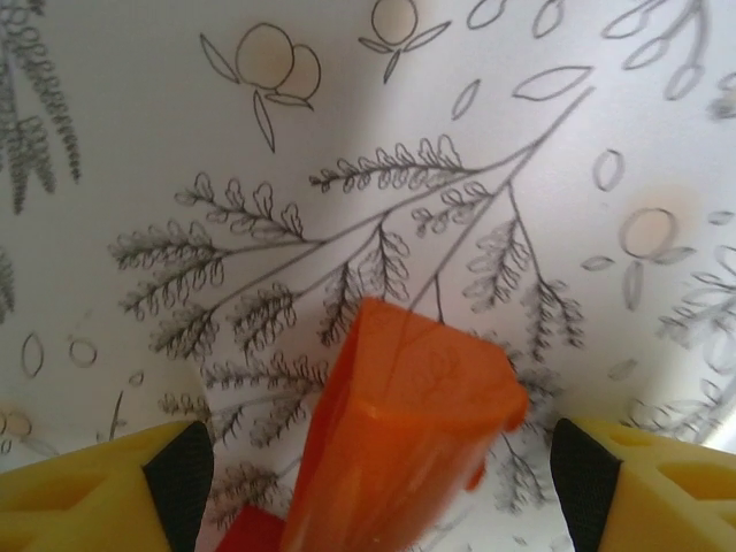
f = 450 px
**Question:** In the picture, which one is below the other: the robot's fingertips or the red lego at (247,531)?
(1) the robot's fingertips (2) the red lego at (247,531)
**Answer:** 2

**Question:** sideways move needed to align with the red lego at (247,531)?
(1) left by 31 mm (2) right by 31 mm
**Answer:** 1

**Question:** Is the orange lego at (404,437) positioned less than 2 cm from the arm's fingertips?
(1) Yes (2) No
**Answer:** 2

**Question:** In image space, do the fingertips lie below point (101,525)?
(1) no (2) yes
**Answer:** 1

